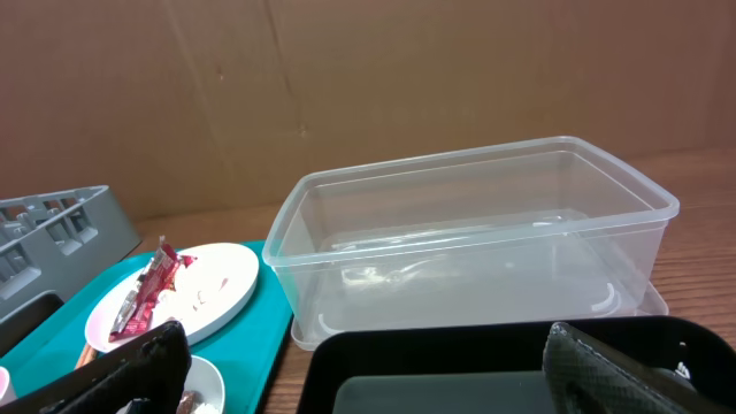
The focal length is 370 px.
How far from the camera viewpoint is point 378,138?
0.596 metres

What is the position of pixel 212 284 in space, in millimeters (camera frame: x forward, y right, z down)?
(450, -184, 96)

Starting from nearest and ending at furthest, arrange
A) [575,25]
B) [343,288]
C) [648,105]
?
1. [343,288]
2. [575,25]
3. [648,105]

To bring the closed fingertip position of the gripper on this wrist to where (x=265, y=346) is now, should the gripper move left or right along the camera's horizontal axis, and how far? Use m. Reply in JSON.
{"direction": "left", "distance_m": 0.093}

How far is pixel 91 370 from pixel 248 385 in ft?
0.916

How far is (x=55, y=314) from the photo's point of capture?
1.435 ft

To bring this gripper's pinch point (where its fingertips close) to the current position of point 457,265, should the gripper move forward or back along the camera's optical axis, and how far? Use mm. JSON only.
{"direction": "forward", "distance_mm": 186}

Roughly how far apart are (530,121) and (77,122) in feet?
2.427

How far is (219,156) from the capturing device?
631mm

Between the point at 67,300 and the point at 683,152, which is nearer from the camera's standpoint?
the point at 67,300

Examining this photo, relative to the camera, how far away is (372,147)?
1.978 feet

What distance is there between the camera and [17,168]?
676 millimetres

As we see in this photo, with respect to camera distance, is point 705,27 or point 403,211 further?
point 705,27

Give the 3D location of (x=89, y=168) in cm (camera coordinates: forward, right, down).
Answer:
(66.3, -49.5, -6.6)

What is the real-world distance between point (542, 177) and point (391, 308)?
248mm

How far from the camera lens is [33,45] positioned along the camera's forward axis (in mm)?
572

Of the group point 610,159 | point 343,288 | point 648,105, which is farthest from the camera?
point 648,105

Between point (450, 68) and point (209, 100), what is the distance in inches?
14.70

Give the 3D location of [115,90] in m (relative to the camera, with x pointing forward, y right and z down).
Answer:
(0.592, -0.399, -0.184)

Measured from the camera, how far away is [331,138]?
0.601 metres

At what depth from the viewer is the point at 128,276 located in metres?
0.511

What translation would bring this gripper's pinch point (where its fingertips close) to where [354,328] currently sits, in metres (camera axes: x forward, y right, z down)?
(0.233, -0.009, 0.073)

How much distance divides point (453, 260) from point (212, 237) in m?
0.430

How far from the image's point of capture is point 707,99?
21.07 inches

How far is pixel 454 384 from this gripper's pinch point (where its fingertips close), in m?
0.220

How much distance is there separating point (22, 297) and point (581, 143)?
64.7 centimetres

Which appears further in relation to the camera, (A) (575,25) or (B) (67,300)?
(A) (575,25)
